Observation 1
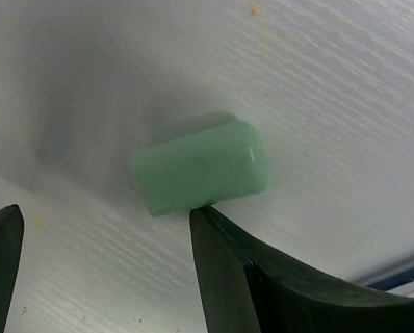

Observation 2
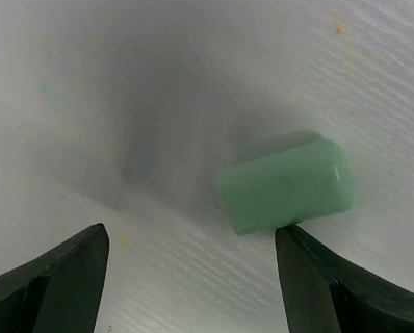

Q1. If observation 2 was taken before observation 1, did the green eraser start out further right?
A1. yes

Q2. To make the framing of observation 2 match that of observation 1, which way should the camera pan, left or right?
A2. right

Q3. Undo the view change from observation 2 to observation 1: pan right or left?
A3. left

